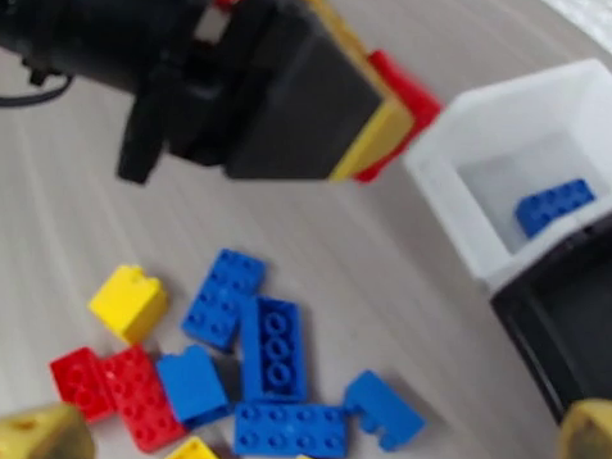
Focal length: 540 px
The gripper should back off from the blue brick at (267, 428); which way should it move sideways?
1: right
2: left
1
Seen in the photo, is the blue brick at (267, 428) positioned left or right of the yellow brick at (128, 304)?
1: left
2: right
2
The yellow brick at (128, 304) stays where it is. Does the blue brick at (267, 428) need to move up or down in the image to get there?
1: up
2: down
1
